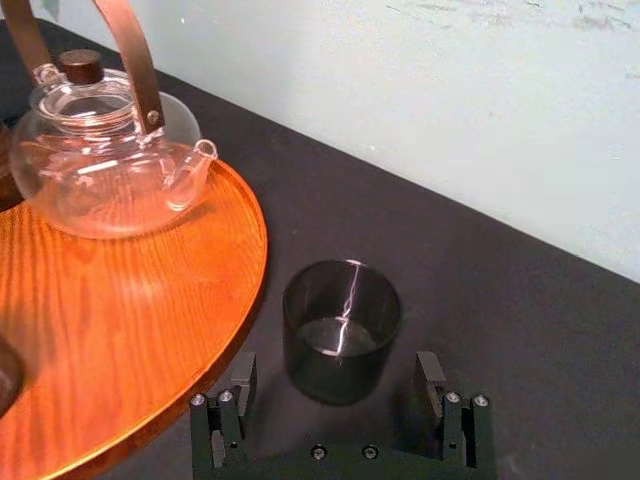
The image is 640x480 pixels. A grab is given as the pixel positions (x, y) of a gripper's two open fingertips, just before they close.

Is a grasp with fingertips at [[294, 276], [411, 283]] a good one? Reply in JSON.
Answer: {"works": false, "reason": "slips"}

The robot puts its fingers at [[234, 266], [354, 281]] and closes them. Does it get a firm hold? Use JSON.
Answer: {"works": false, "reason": "slips"}

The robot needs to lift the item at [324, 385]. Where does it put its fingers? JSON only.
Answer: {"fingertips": [[266, 318], [411, 346]]}

